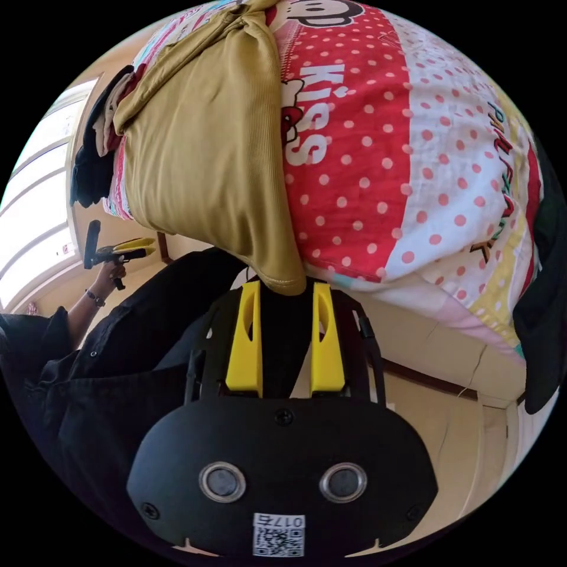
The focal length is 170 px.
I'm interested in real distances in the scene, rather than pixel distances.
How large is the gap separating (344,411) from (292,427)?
1.8 cm

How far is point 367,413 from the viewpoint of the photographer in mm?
43

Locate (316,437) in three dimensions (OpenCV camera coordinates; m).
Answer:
(0.010, 0.046, 0.039)

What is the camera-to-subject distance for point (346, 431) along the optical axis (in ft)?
0.129

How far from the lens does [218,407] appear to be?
4.6 cm

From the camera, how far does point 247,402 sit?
0.159 ft

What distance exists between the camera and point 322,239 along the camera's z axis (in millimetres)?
181

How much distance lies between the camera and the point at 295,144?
0.138 metres

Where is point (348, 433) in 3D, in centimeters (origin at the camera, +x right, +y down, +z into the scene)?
(2.1, 4.6, 3.9)

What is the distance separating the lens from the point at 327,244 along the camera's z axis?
0.181m

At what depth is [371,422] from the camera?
0.134 feet

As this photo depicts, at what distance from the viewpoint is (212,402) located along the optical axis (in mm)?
47

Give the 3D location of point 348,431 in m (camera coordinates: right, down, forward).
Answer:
(0.021, 0.045, 0.039)
